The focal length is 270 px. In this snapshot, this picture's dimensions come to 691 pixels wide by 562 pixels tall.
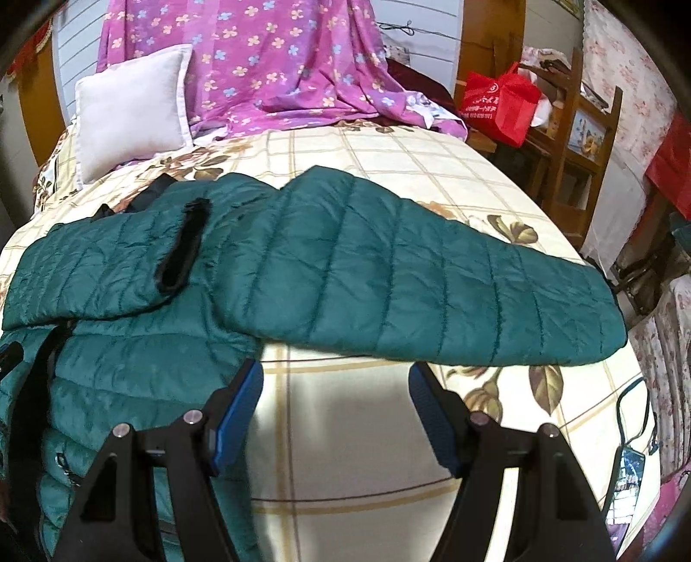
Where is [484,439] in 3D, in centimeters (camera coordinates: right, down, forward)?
(4.5, 4.3, 6.1)

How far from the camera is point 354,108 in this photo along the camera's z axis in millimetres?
684

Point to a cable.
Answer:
(619, 421)

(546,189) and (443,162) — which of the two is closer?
(443,162)

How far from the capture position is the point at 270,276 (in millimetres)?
178

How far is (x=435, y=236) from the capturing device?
0.23m

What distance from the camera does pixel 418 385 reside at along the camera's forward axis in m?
0.10

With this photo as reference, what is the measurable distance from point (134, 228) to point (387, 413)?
0.993 ft

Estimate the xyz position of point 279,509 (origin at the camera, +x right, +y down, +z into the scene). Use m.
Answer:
(-0.034, 0.134, 0.124)

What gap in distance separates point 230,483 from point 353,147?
0.52 meters

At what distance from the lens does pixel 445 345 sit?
176 millimetres

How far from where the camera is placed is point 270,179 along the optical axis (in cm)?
36.4

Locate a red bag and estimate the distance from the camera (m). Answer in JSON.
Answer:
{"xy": [496, 100], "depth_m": 0.631}

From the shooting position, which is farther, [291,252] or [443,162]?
[443,162]

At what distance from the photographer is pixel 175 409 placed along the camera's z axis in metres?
0.14

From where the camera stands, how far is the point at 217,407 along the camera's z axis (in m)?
0.08

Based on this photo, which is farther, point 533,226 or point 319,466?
point 533,226

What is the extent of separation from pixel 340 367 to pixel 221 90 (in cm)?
94.1

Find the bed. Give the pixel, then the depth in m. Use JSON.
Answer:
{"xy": [354, 432], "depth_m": 0.158}

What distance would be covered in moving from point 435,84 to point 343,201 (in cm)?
100.3
